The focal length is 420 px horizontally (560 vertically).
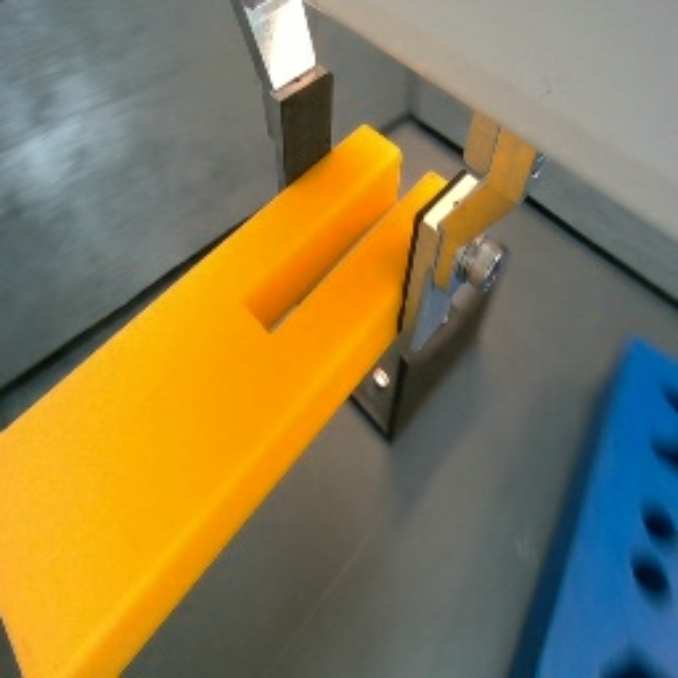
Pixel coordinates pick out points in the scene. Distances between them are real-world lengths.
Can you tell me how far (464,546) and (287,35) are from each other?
0.247 m

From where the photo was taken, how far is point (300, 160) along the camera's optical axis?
0.497 feet

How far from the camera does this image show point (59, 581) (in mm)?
88

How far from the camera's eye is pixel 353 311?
12.4 centimetres

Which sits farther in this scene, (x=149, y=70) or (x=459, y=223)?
(x=149, y=70)

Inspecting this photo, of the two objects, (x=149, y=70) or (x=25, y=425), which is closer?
(x=25, y=425)

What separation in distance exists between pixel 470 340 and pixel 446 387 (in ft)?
0.127

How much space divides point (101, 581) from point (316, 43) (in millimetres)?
485

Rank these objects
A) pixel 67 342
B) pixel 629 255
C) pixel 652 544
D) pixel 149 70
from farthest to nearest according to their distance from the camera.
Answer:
pixel 629 255, pixel 149 70, pixel 67 342, pixel 652 544

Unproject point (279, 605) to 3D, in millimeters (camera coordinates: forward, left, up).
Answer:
(253, 32, -121)

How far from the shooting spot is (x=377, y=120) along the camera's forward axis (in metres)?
0.513

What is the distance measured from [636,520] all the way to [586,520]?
29mm

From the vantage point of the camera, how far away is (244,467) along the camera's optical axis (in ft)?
0.334

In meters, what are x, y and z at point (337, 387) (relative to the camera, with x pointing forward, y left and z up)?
(0.122, -0.002, -0.010)

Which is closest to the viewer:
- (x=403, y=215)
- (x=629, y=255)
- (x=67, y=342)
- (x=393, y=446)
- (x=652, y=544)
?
(x=403, y=215)

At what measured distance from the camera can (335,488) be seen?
0.291m

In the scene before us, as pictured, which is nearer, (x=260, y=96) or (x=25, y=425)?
(x=25, y=425)

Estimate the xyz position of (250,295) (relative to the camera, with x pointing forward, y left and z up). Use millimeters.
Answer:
(128, 25, 11)

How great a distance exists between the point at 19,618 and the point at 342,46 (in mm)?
515

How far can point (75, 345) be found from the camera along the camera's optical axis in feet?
1.135

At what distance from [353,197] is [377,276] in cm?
3.1

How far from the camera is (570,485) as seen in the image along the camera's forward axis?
11.17 inches

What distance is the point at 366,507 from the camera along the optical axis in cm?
28.5
